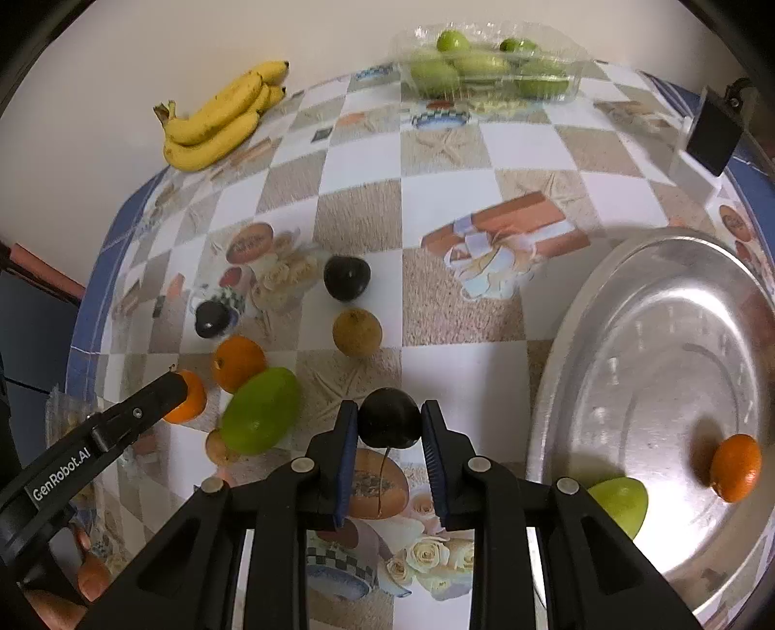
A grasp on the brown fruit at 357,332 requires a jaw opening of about 2.6 centimetres.
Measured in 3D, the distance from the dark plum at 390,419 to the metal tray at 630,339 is 13.4 centimetres.
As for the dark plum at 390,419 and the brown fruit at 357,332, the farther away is the brown fruit.
